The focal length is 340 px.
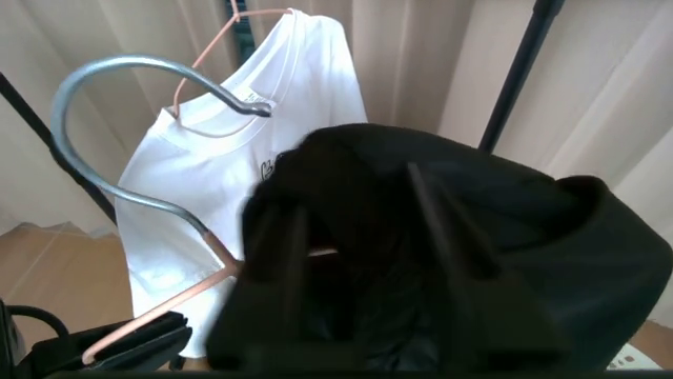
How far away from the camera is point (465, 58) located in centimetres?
58.5

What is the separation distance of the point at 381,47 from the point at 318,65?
151 mm

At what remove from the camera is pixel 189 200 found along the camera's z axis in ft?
1.454

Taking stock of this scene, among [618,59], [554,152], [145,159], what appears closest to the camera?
[145,159]

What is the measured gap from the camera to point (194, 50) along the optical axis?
0.613m

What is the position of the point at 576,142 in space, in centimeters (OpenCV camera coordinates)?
(48.8, -9.5, 66.5)

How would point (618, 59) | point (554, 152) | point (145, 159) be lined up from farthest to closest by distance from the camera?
1. point (554, 152)
2. point (618, 59)
3. point (145, 159)

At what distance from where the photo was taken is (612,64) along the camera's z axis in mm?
534

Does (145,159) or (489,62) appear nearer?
(145,159)

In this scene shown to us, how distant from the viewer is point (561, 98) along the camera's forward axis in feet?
1.985

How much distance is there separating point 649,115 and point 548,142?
0.514 ft

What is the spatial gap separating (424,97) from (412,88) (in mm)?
29

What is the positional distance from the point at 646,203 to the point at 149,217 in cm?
94.5

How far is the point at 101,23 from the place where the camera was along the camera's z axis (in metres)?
0.566

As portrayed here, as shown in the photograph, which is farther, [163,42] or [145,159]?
[163,42]

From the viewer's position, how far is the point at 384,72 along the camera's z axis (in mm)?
639

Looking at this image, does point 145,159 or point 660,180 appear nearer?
point 145,159

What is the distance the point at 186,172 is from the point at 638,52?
68.7cm

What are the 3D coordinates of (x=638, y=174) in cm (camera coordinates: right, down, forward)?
(61.3, -3.2, 66.3)

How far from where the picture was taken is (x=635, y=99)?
56.6cm

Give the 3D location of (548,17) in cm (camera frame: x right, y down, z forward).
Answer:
(19.8, -15.8, 30.4)

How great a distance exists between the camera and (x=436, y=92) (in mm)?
655

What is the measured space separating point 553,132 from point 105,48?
86.2 cm
